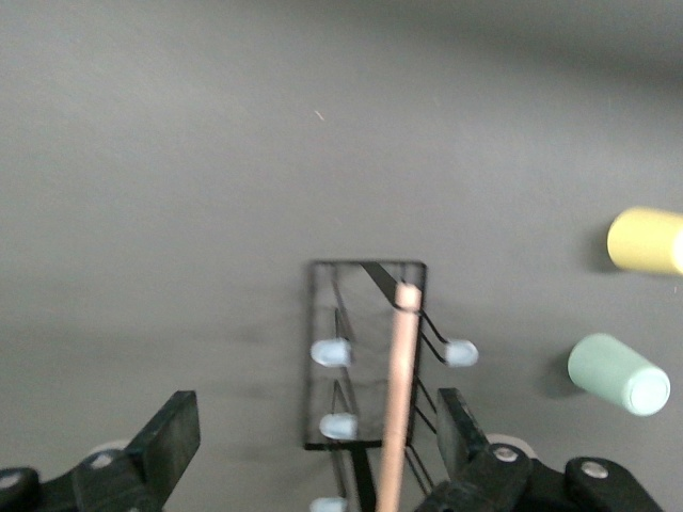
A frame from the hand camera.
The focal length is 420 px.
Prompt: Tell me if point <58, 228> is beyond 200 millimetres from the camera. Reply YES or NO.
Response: YES.

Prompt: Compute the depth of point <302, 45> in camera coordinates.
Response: About 42.7 centimetres.

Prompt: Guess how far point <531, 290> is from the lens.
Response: Somewhere near 49.9 centimetres.

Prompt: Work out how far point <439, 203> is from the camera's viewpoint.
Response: It's 46.9 centimetres away.

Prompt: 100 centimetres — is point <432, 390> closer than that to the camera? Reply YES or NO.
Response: YES.

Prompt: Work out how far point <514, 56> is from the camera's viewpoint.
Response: Around 45.3 centimetres.

